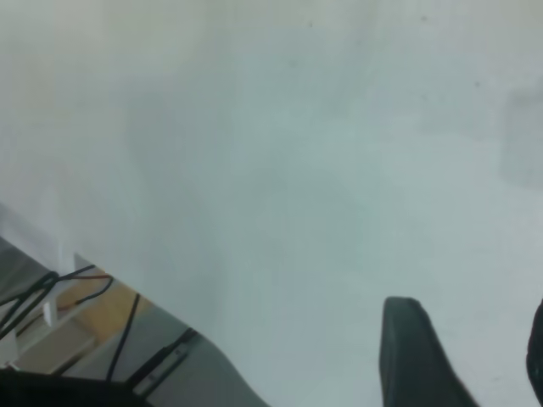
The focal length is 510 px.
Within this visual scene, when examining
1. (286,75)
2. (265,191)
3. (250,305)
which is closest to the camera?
(286,75)

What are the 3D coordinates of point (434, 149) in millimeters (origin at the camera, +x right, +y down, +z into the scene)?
(66, -23, 206)

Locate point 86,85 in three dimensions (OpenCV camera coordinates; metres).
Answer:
(-0.104, -0.071, 0.301)

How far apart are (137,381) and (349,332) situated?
0.396 m

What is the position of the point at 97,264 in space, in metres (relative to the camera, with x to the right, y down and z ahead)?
(-0.125, 0.041, 0.382)

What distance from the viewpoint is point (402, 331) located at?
105 millimetres

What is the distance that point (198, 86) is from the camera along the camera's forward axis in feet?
0.841

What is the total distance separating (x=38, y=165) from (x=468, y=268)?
0.954 ft

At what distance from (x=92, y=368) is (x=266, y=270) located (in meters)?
0.450

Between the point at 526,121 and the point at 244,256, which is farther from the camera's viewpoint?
the point at 244,256

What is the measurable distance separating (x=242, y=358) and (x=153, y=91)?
177mm

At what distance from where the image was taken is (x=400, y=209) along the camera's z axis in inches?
8.88

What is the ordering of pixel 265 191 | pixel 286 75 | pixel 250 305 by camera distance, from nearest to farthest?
pixel 286 75, pixel 265 191, pixel 250 305

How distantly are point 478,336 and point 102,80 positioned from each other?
23.5 cm

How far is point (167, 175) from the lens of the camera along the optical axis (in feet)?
0.976

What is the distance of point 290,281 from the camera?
28.2 centimetres

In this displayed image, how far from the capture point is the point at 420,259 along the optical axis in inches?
9.11

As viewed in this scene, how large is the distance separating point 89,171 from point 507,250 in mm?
250

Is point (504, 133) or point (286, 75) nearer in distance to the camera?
point (504, 133)

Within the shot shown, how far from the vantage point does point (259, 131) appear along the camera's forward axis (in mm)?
248

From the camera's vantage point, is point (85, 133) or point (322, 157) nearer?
point (322, 157)

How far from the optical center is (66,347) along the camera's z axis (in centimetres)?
211.9

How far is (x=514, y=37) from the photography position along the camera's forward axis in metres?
0.174
